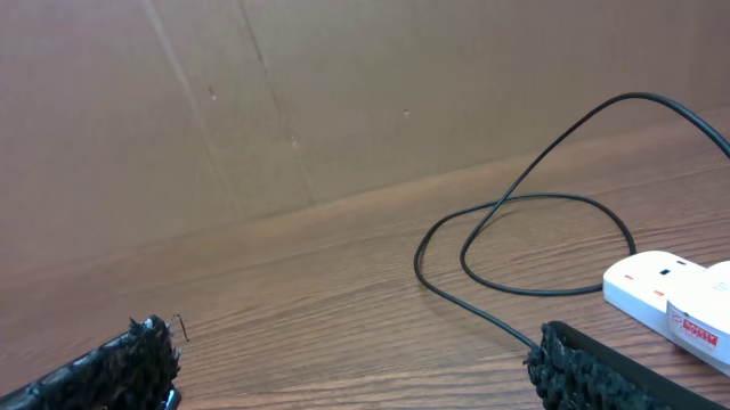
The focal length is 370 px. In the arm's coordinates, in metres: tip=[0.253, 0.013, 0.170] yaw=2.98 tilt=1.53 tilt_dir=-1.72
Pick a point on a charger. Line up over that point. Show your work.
Charger: pixel (670, 292)
Going straight down, the gripper lands: below the picture
Error right in the picture ~ 0.187 m
Error up in the picture ~ 0.142 m
Picture right, in the arm's axes = (cos(yaw), sin(yaw)) = (cos(2.98), sin(2.98)) = (-0.987, 0.161)
Picture up, in the arm's axes = (-sin(yaw), cos(yaw)) = (-0.161, -0.987)
Move = error right * picture right + error up * picture up = 0.187 * (-0.987, 0.161) + 0.142 * (-0.161, -0.987) = (-0.207, -0.110) m
Goal = tip + move = (0.253, 0.013) + (-0.207, -0.110) = (0.046, -0.097) m
Distance to move = sqrt((-0.207)**2 + (-0.110)**2) = 0.234 m
Lined up already (within 0.02 m)? 0.234 >= 0.02, so no
